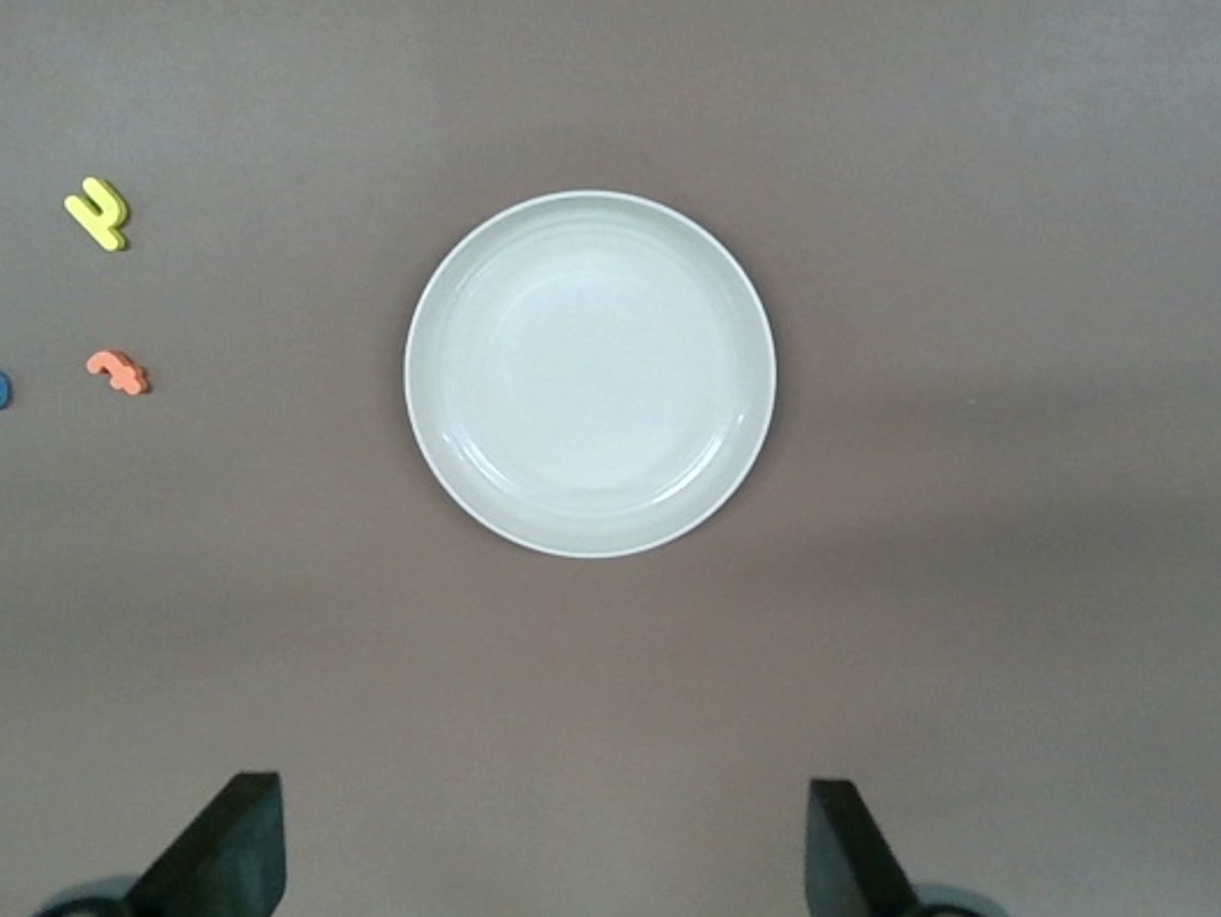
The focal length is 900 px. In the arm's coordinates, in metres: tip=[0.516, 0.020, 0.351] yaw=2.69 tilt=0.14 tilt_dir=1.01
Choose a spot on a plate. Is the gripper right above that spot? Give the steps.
Plate: pixel (593, 349)
Where the gripper would land: (594, 424)
Gap right in the picture: about 0.000 m
Gap up in the picture: about 0.043 m
Picture right, in the arm's axes = (cos(yaw), sin(yaw)) = (cos(2.69), sin(2.69)) = (-0.900, 0.436)
Picture up, in the arm's axes = (-sin(yaw), cos(yaw)) = (-0.436, -0.900)
Move = gap right * picture right + gap up * picture up = 0.000 * (-0.900, 0.436) + 0.043 * (-0.436, -0.900) = (-0.019, -0.039) m
Target = tip + move = (0.516, 0.020) + (-0.019, -0.039) = (0.497, -0.019) m
Length of the move = sqrt((-0.019)^2 + (-0.039)^2) = 0.043 m
Lined up (within 0.02 m)? 0.043 >= 0.02, so no
